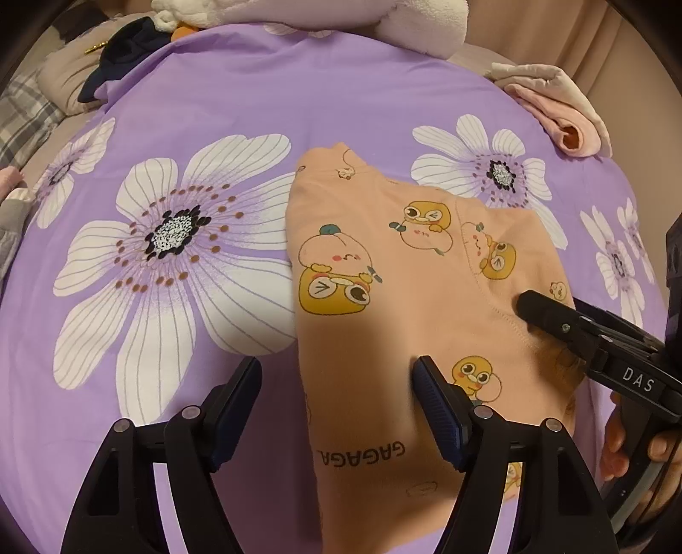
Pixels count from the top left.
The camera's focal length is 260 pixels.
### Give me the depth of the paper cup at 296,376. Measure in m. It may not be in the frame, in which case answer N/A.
N/A

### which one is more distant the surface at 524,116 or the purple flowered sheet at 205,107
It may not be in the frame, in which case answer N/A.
The surface at 524,116

